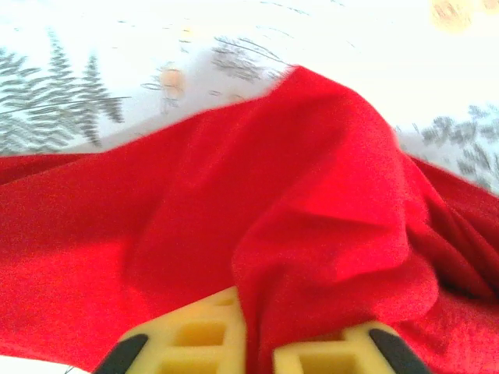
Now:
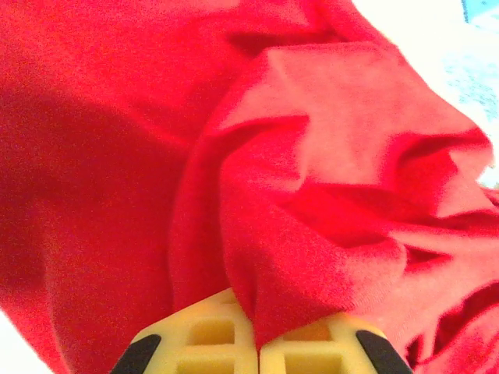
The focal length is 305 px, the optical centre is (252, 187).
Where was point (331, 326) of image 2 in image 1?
on the gripper
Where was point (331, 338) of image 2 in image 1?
on the gripper
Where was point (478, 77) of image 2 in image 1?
out of view
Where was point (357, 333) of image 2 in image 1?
on the gripper
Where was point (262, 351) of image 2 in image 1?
on the gripper
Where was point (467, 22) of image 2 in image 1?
out of view
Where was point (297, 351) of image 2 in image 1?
on the gripper
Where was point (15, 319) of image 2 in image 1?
out of view
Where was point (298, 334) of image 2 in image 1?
on the gripper
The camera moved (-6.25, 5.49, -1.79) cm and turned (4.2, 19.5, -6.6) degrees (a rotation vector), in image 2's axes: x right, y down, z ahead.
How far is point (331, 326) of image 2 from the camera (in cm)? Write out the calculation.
Same point in image 1: it moves with the camera, so can't triangulate
Estimated depth ≈ 6.6 cm
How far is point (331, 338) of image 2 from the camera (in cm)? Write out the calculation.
Same point in image 1: it moves with the camera, so can't triangulate
Estimated depth ≈ 6.2 cm
